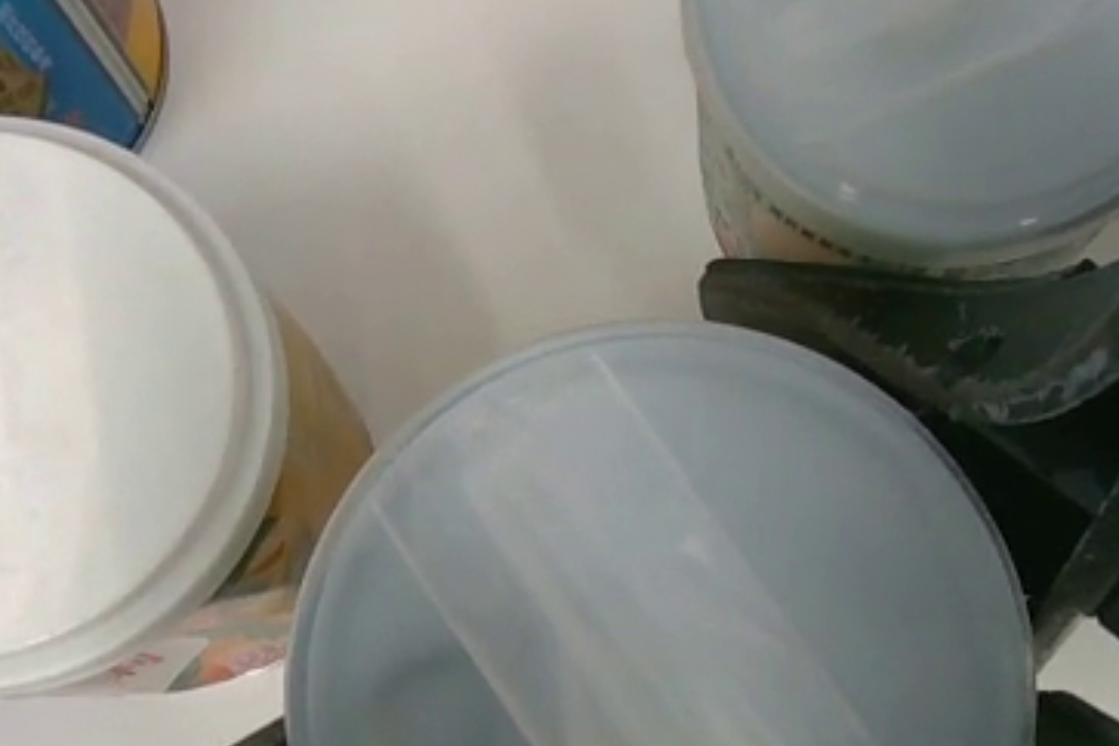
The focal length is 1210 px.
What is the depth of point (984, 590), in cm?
11.5
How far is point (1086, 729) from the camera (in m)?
0.123
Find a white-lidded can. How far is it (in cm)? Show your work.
Pixel: (29, 454)
Opposite edges: (36, 124), (36, 692)
Apparent size = 692 - 124 = 568 px
Actual size ≈ 6.2 cm
Depth = focal length × actual size / apparent size = 1210 × 6.2 / 568 = 13.2 cm
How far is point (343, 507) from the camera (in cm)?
11.6
